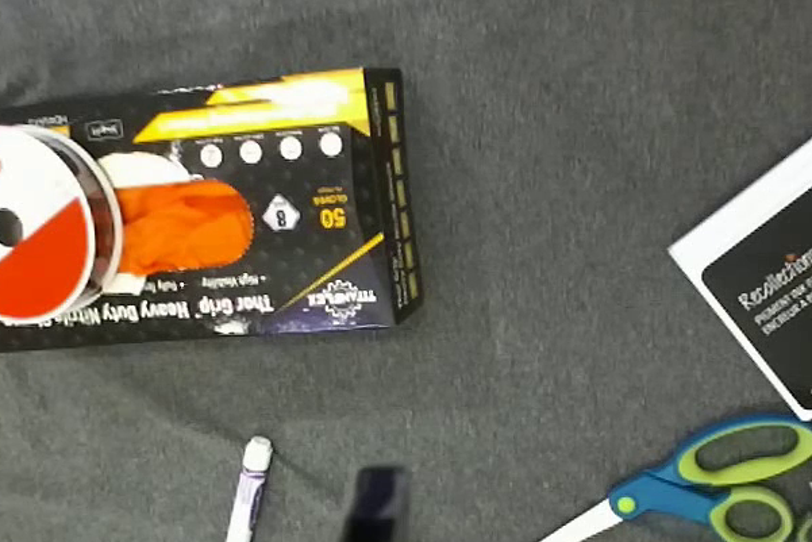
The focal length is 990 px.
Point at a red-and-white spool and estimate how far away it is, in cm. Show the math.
Location: (20, 215)
Endpoints: (20, 126), (20, 323)
Span in the image = 323 - 126 = 197 px
Actual span ≈ 10.0 cm
Distance from the camera = focal length × actual span / span in the image = 990 × 10.0 / 197 = 50.3 cm
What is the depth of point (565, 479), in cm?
59.5
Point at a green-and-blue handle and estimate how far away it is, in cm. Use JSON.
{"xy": [664, 492], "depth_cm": 57.7}
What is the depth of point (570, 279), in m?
0.557
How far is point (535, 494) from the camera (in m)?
0.601
